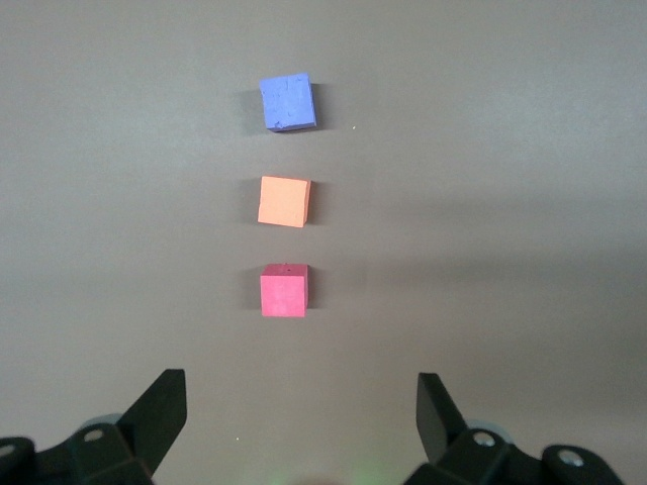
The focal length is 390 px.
What's the grasp width for the orange block? I need it in inches. Reply in plain English. Answer: I'd put it at 2.5 inches.
the red-pink cube at [284, 291] how wide
I need it in inches. Reply in plain English. Answer: It measures about 2.6 inches.
How broad is the purple-blue cube at [288, 101]? I need it in inches. Reply in plain English. Answer: roughly 2.5 inches
What's the range from the camera to the red-pink cube at [284, 291]? I need it in inches. Reply in plain English. Answer: Close to 21.1 inches.
